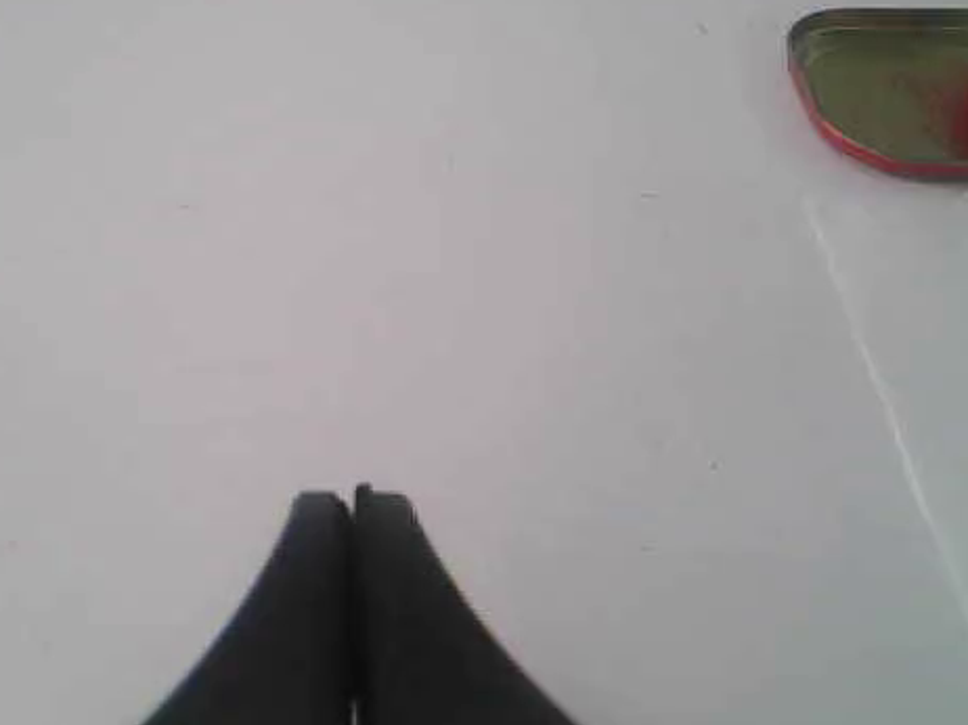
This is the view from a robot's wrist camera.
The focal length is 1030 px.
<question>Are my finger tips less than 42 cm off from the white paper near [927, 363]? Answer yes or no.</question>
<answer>Yes.</answer>
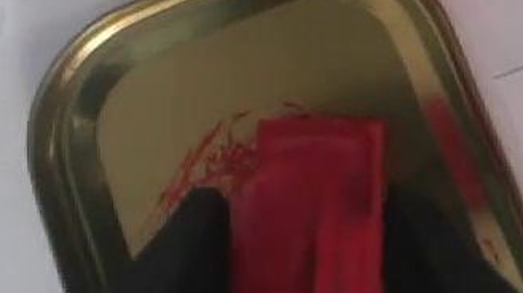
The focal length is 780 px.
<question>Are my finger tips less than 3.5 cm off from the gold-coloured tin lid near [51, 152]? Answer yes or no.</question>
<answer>No.</answer>
